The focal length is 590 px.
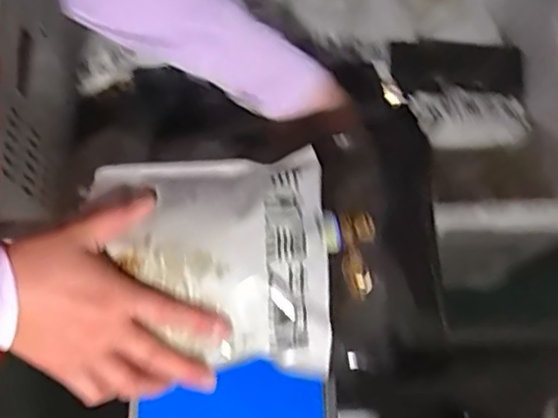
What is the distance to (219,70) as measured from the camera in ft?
1.56

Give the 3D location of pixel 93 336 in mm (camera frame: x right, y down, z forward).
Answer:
(-120, 83, 381)

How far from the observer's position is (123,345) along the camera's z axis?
0.39 metres

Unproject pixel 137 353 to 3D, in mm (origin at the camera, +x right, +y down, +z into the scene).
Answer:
(-94, 96, 389)

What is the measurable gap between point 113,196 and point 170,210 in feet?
0.14

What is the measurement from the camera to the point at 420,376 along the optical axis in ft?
1.30

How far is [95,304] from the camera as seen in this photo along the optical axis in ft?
1.22

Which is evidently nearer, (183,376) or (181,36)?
(183,376)

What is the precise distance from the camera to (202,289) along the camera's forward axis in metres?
0.39

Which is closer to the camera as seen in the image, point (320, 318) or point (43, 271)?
point (43, 271)

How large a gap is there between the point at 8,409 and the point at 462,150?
0.96 metres

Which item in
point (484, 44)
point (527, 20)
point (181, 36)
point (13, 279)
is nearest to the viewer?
point (13, 279)

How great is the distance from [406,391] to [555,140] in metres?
0.38

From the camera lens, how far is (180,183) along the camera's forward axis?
0.43m

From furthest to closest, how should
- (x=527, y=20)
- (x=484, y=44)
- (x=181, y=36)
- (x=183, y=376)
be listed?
1. (x=484, y=44)
2. (x=527, y=20)
3. (x=181, y=36)
4. (x=183, y=376)

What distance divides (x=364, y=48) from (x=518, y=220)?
32.3 cm

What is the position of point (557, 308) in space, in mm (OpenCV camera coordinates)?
(394, 140, 829)

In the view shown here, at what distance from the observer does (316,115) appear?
504 mm

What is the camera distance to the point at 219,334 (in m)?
0.39

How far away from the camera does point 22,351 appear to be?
37.5 centimetres

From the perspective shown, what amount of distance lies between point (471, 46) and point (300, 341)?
582 mm

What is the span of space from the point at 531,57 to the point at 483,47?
10.4cm

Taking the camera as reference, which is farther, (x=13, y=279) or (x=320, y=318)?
(x=320, y=318)
